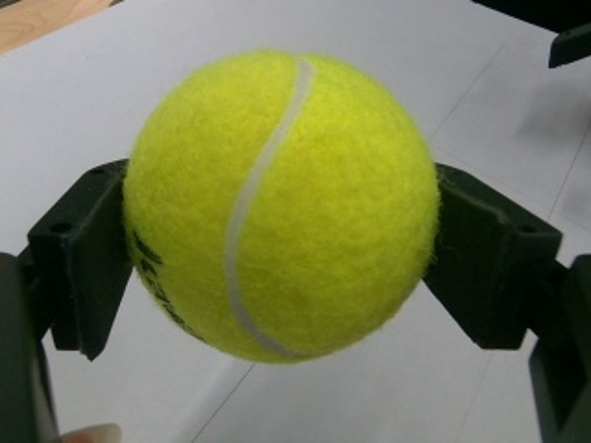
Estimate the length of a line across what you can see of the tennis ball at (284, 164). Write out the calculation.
True size: about 5.3 cm
Edge pixels: (263, 361), (296, 56)
Size in pixels = sqrt((296 - 263)^2 + (361 - 56)^2) = 307 px
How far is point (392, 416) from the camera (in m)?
0.18
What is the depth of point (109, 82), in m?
0.30
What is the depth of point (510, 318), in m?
0.08
